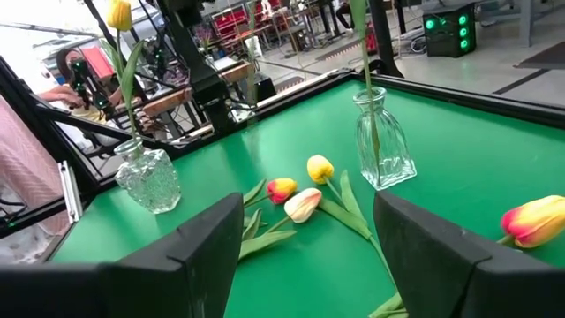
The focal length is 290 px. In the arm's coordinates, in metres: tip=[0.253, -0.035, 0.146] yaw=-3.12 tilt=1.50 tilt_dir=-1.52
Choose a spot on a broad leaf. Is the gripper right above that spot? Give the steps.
Broad leaf: at (252, 246)
Spot straight below the gripper: below the picture
Offset right in the picture ≈ -0.098 m
Offset up in the picture ≈ 0.151 m
Picture right, in the arm's axes = (cos(yaw), sin(yaw)) = (cos(-3.12), sin(-3.12)) = (-1.000, -0.022)
Picture up, in the arm's axes = (-sin(yaw), cos(yaw)) = (0.022, -1.000)
Move = offset right · picture right + offset up · picture up = -0.098 · (-1.000, -0.022) + 0.151 · (0.022, -1.000) = (0.101, -0.149) m
Target = tip + move = (0.253, -0.035) + (0.101, -0.149) = (0.354, -0.184) m
Length of the move = √(0.101² + (-0.149)²) = 0.180 m
Lined up (within 0.02 m)? 0.180 ≥ 0.02, so no
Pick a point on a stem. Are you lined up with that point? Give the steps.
Stem: at (285, 220)
Spot straight below the gripper: below the picture
Offset right in the picture ≈ -0.062 m
Offset up in the picture ≈ 0.193 m
Picture right, in the arm's axes = (cos(yaw), sin(yaw)) = (cos(-3.12), sin(-3.12)) = (-1.000, -0.022)
Picture up, in the arm's axes = (-sin(yaw), cos(yaw)) = (0.022, -1.000)
Move = offset right · picture right + offset up · picture up = -0.062 · (-1.000, -0.022) + 0.193 · (0.022, -1.000) = (0.066, -0.192) m
Target = tip + move = (0.253, -0.035) + (0.066, -0.192) = (0.319, -0.227) m
Length of the move = √(0.066² + (-0.192)²) = 0.203 m
Lined up (within 0.02 m)? 0.203 ≥ 0.02, so no
